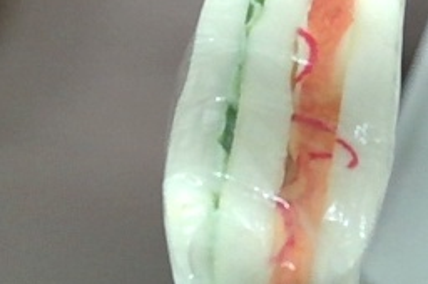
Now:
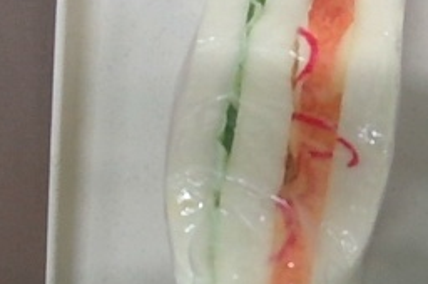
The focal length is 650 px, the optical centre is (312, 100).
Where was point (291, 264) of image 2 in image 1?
moved
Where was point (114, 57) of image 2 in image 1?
out of view
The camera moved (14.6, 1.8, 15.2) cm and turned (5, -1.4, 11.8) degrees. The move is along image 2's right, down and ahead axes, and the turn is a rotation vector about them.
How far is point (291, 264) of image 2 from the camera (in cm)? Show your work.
Same point in image 1: it moved, so can't triangulate
Depth ≈ 13.0 cm
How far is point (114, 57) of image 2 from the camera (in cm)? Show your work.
Same point in image 1: out of view, so can't triangulate
Depth ≈ 22.1 cm
